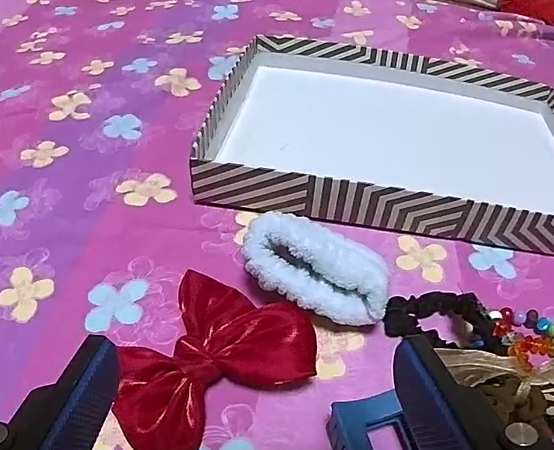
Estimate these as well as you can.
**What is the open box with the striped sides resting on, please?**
The box is resting on a pink and purple floral cloth.

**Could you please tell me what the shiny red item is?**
A red fabric bow.

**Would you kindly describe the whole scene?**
An open, white-lined box with dark and light striped sides sits empty on a pink and purple floral cloth. In front of it are a red bow, a fluffy white scrunchie, a black hair tie, some colourful beads and a blue plastic item. The dark gripper fingers are visible at the lower left and right.

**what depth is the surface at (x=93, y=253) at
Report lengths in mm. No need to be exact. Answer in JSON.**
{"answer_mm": 278}

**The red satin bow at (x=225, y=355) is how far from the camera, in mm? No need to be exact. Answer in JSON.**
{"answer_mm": 213}

